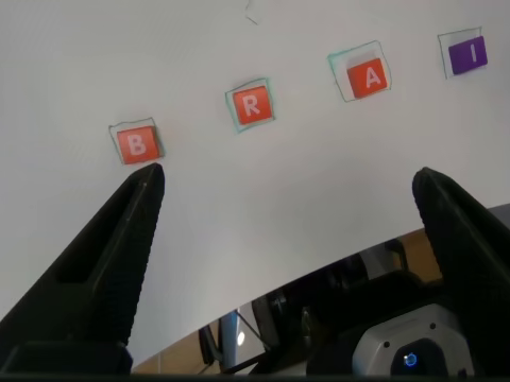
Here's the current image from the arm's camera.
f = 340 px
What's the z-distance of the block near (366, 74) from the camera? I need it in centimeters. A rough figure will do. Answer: 33 centimeters
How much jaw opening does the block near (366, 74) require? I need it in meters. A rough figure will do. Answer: 0.03 meters
